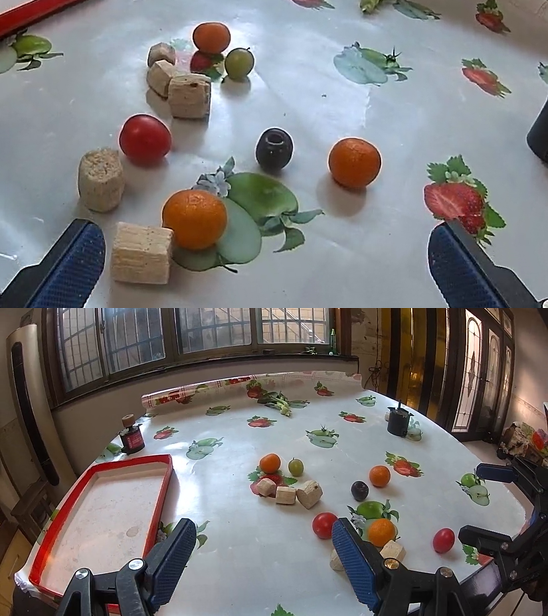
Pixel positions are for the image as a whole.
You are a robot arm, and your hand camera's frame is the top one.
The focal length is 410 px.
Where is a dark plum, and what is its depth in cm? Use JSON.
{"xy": [274, 148], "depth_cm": 26.7}
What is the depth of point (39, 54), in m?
0.338
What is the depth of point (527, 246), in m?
0.254
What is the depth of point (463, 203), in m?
0.284
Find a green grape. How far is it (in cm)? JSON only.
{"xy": [239, 62], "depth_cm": 35.4}
